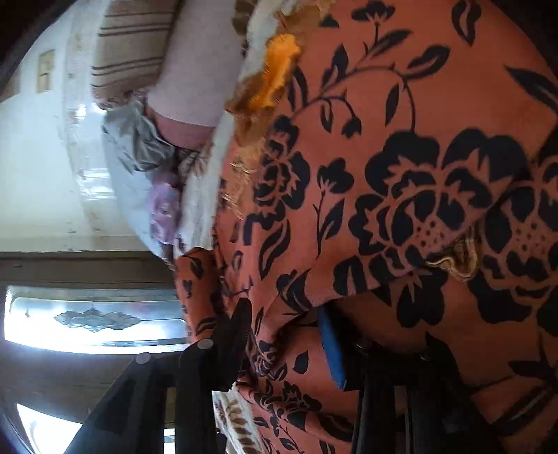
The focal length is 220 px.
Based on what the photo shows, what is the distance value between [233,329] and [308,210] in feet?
0.22

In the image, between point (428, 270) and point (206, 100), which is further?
point (206, 100)

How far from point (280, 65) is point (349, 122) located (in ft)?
0.33

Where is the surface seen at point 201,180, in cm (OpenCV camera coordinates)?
(-17.2, -13.8, 41.8)

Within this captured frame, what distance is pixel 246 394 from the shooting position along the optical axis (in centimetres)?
17.7

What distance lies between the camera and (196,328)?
0.22 metres

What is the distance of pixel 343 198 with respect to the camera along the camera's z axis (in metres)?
0.09

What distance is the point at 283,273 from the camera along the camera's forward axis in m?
0.12

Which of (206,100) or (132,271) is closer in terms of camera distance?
(206,100)

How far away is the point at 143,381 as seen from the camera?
2.07 inches

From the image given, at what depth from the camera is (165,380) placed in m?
0.06

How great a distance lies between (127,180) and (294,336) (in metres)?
0.68

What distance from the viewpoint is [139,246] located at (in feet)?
3.50

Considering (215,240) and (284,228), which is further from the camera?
(215,240)

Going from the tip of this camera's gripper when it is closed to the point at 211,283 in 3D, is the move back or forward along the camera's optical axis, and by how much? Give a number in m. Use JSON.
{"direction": "forward", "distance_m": 0.119}

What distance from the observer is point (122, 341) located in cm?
79.6

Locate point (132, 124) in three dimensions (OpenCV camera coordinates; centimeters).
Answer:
(-40.6, -32.6, 40.4)

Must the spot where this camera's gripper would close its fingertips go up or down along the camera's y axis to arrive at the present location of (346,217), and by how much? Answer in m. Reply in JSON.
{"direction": "up", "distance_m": 0.049}

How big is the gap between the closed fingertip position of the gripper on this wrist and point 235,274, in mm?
88

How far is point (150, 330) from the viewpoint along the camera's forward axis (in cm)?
90.9

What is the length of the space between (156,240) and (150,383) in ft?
2.29

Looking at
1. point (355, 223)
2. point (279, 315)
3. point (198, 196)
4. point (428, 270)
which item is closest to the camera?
point (428, 270)

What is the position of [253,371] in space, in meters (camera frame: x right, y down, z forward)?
(-0.029, 0.122, 0.181)

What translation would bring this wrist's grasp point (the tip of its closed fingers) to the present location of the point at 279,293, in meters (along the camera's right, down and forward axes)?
(-0.003, -0.008, -0.005)

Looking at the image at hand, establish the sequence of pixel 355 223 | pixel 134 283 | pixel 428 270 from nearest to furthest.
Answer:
1. pixel 428 270
2. pixel 355 223
3. pixel 134 283

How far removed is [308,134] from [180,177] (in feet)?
1.58

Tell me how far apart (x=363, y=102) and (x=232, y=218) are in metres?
0.17
